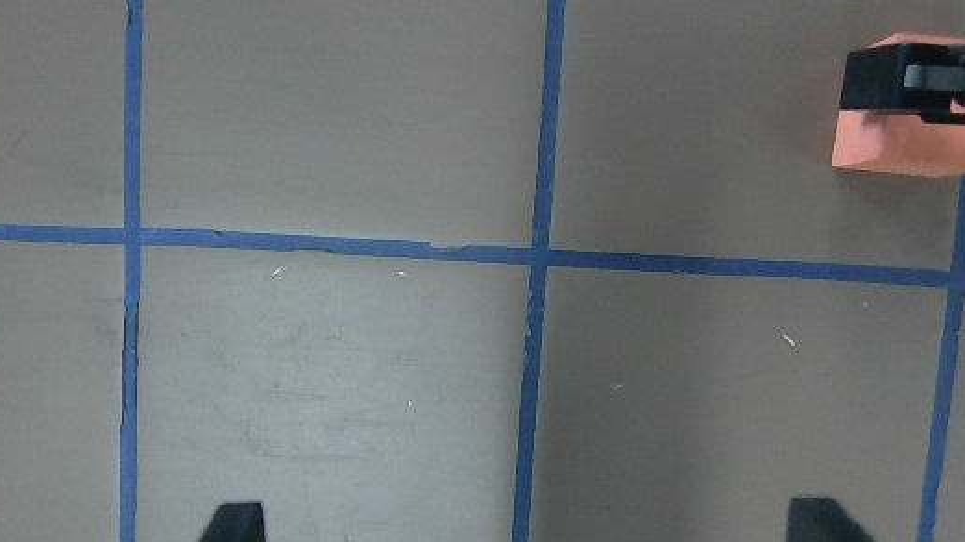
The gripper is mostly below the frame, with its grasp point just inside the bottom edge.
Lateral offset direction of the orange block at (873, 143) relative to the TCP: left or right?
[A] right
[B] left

[A]

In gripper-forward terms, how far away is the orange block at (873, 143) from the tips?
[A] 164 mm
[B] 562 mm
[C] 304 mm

[C]

